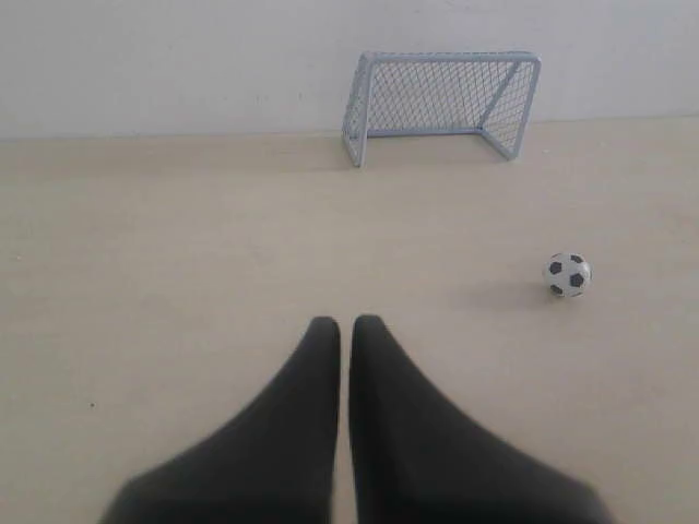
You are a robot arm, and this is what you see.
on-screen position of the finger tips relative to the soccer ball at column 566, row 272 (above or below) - below
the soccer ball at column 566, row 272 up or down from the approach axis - down
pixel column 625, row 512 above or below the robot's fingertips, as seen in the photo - below
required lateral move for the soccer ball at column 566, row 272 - right
